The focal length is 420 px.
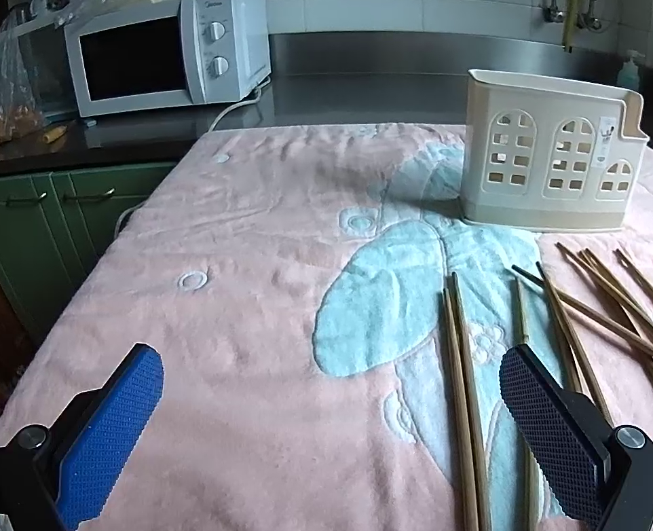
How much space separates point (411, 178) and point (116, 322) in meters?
0.36

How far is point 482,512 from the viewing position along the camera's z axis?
0.591 ft

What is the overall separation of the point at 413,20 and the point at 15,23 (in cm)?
113.1

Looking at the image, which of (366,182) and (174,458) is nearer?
(174,458)

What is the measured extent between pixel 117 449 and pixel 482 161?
366mm

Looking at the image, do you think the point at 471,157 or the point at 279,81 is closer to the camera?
the point at 471,157

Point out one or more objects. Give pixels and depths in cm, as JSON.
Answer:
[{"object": "microwave", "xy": [169, 53], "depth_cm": 75.8}]

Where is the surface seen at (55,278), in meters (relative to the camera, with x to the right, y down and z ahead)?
(-0.702, 0.048, 0.923)

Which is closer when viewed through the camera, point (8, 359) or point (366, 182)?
point (366, 182)

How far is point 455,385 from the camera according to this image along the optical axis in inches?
9.90

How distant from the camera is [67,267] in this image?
2.938 ft

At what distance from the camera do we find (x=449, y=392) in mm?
250

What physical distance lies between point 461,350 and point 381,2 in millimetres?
1048

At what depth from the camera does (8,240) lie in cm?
86.4

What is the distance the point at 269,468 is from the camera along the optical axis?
0.701 ft

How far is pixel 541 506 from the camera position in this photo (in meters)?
0.18

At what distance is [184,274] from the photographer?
352 mm

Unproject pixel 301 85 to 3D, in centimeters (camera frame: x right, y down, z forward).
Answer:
(-6.4, -44.3, 97.0)
